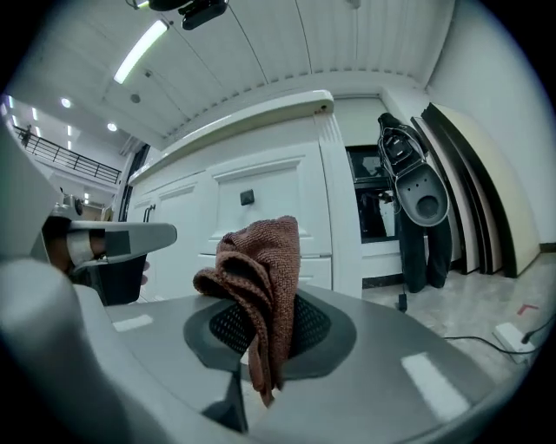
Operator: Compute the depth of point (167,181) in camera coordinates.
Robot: Roughly 38.8 cm from the viewpoint.
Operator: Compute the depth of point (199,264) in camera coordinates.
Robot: Roughly 28.4 cm from the viewpoint.
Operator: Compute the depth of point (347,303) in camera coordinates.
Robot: Roughly 6.4 cm from the viewpoint.
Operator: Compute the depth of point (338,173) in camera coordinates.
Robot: Roughly 22.9 cm from the viewpoint.
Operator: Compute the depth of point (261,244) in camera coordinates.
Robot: Roughly 8.7 cm from the viewpoint.
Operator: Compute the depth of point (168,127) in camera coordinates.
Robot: Roughly 217.6 cm from the viewpoint.
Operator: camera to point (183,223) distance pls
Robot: I'd estimate 32.9 cm.
